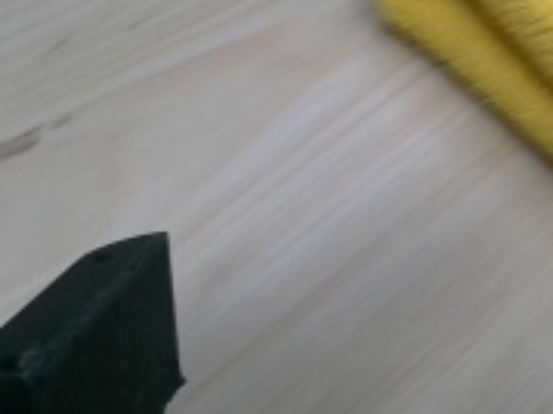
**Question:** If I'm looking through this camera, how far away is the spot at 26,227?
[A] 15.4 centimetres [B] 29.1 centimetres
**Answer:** A

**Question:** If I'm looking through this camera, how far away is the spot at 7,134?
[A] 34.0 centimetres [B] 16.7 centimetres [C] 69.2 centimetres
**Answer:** B

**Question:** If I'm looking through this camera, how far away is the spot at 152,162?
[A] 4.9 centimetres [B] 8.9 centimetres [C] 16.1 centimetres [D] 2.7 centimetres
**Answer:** C

